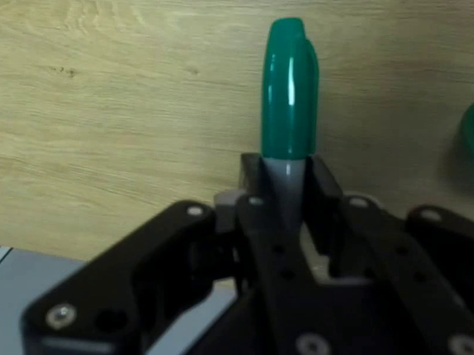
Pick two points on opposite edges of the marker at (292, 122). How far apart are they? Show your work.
True span ≈ 1.9 cm
Edges: (261, 121), (315, 124)
Apparent span = sqrt((315 - 261)^2 + (124 - 121)^2) = 54 px
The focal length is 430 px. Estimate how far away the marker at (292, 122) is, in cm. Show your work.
Depth = focal length * true span / apparent span = 430 * 1.9 / 54 = 15.1 cm
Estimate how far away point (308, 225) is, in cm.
15.7
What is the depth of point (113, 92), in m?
0.428
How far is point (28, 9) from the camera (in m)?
0.404
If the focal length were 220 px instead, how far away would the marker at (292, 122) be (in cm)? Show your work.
Depth = focal length * true span / apparent span = 220 * 1.9 / 54 = 7.7 cm
